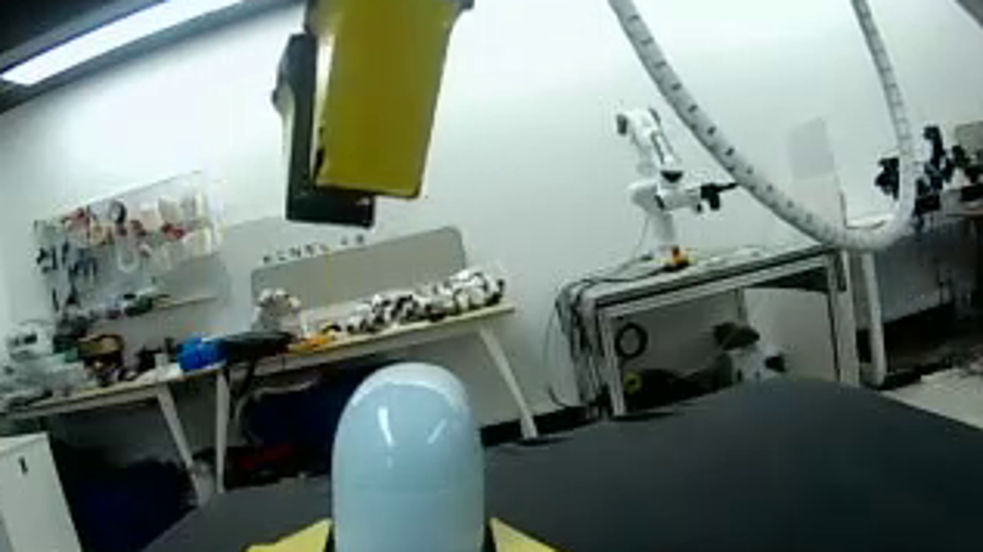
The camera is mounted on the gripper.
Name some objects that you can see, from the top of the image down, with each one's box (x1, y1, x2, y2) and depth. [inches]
1. white workbench: [580, 245, 859, 416], 86.2 in
2. white workbench: [214, 304, 540, 493], 102.1 in

